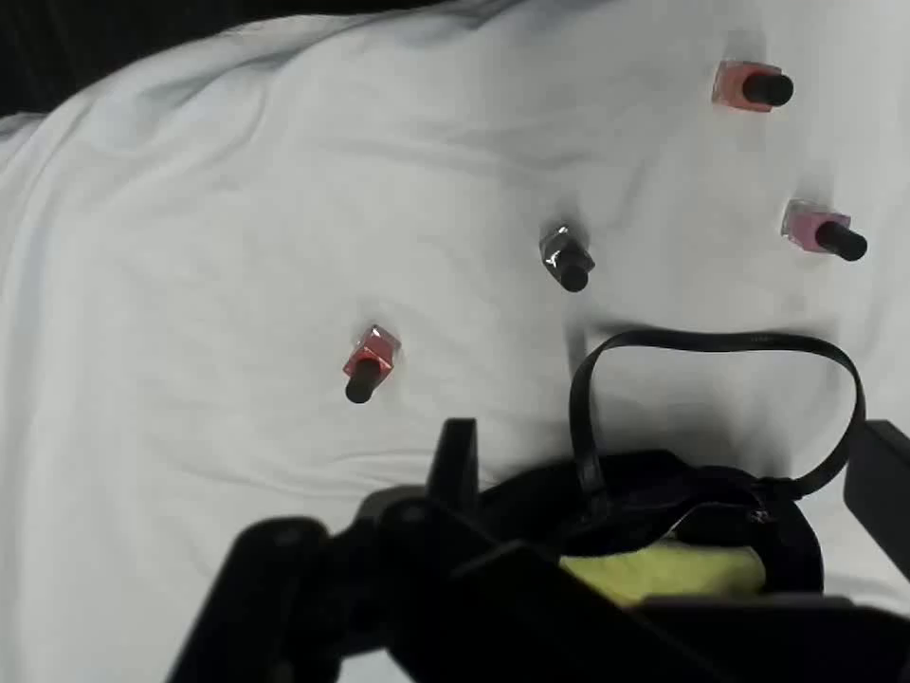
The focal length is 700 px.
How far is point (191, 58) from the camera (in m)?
0.460
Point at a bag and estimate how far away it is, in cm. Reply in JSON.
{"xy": [595, 506], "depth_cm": 45.6}
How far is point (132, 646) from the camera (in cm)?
62.5
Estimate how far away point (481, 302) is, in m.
0.517
